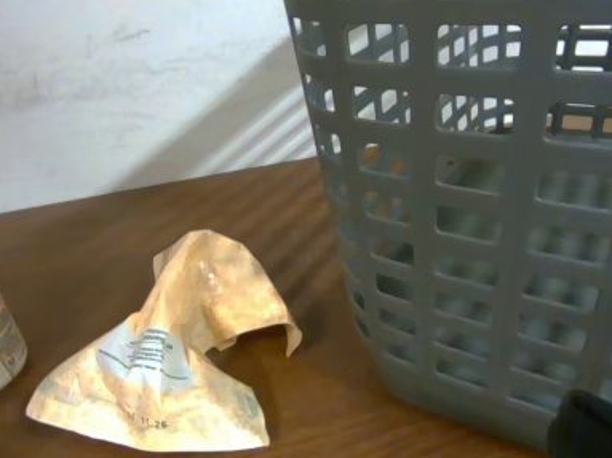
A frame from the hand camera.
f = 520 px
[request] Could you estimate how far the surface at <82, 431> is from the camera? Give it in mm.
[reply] Approx. 280 millimeters
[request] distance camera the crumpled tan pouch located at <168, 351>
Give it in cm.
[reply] Approx. 28 centimeters
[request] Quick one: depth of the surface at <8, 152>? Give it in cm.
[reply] Approx. 56 centimeters
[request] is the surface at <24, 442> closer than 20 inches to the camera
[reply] Yes
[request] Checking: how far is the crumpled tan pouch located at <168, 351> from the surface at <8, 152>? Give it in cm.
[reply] Approx. 40 centimeters
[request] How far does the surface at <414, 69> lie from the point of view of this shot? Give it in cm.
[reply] Approx. 18 centimeters
